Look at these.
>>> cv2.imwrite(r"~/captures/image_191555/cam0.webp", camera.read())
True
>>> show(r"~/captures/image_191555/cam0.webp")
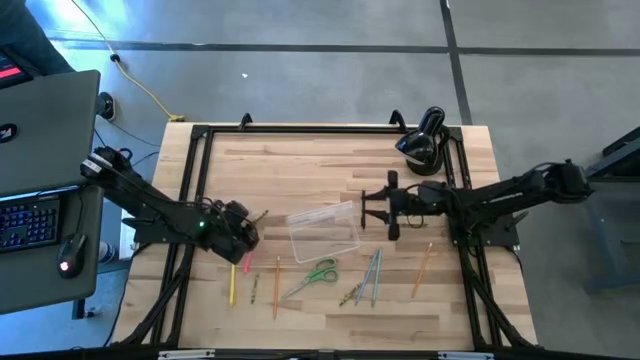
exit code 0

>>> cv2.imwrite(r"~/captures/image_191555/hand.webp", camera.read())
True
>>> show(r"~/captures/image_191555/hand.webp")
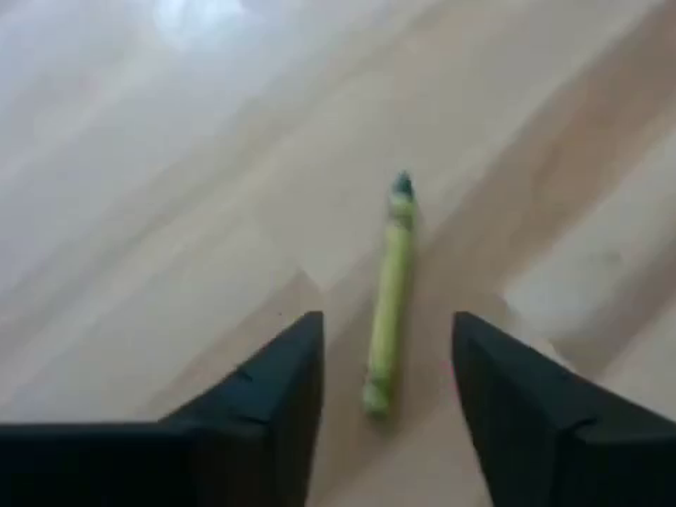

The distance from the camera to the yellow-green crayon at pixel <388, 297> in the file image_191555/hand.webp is 17 centimetres.
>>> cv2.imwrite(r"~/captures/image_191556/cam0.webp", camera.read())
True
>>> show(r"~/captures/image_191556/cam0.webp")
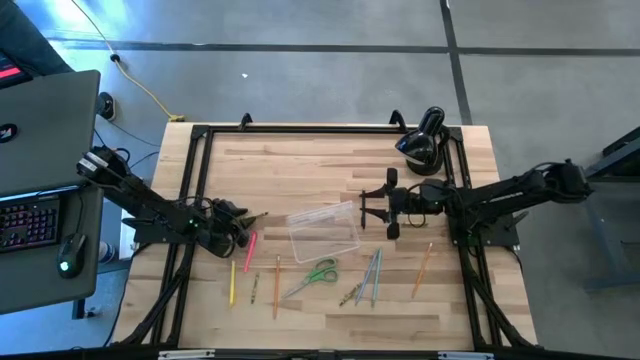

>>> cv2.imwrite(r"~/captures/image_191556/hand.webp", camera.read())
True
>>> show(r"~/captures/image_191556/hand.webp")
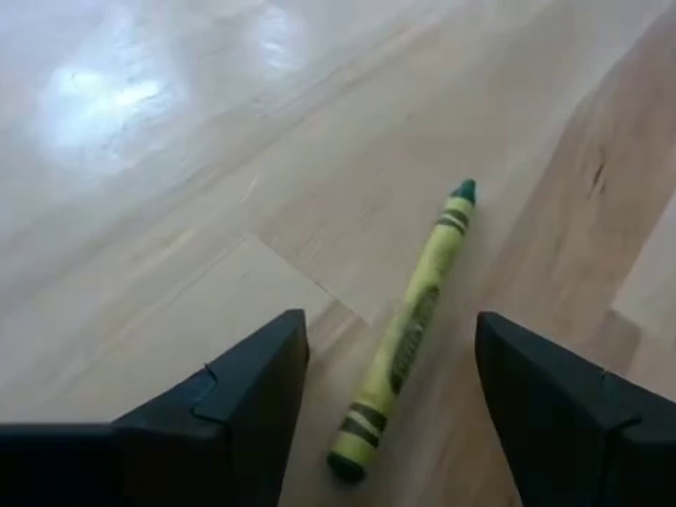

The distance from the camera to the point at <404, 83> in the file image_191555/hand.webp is 20 centimetres.
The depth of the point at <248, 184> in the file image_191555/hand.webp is 19 centimetres.
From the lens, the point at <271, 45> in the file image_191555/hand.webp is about 21 centimetres away.
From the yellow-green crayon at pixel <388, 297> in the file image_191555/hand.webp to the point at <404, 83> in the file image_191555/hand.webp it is 10 centimetres.
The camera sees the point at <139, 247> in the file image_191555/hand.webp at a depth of 18 centimetres.
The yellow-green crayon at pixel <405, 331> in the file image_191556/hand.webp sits 9 centimetres from the camera.
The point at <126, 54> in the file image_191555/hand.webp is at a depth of 22 centimetres.
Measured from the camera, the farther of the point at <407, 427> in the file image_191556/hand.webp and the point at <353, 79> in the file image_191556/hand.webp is the point at <353, 79> in the file image_191556/hand.webp.
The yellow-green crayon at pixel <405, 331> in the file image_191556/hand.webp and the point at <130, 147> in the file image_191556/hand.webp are 9 centimetres apart.
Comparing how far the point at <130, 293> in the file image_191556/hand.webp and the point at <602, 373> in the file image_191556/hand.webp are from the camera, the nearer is the point at <602, 373> in the file image_191556/hand.webp.
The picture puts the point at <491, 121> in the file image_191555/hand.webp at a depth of 19 centimetres.
